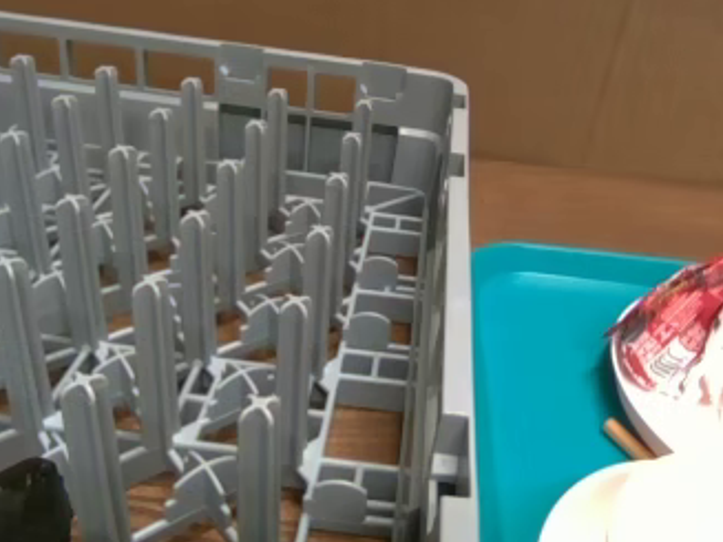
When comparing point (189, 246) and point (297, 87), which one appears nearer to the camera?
point (189, 246)

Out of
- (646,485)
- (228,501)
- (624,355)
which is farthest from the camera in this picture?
(624,355)

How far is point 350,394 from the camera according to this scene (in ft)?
1.13

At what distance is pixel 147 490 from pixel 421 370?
0.12m

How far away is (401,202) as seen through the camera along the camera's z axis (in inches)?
18.89

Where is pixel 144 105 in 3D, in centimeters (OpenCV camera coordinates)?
(-14.0, -10.9, 47.6)

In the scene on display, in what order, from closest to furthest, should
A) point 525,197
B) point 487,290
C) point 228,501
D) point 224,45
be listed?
1. point 228,501
2. point 487,290
3. point 224,45
4. point 525,197

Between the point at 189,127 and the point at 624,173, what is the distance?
37.1 centimetres

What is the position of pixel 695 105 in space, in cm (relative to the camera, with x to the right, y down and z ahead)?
(27.8, -13.8, 57.3)

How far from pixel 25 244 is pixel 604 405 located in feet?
1.02

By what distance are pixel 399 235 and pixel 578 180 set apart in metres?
0.23

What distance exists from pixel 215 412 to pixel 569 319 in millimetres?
215

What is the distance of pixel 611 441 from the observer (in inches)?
13.25

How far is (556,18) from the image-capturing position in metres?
0.55

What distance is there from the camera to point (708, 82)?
0.56 meters

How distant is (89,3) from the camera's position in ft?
1.88

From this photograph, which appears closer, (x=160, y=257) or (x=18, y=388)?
(x=18, y=388)

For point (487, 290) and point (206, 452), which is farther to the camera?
point (487, 290)

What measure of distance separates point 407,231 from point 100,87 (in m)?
0.21

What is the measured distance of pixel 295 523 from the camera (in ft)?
0.92

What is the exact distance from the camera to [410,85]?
0.47 meters

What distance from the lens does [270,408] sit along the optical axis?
0.702 feet

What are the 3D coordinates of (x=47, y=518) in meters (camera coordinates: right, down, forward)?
(-0.040, 0.031, 0.095)
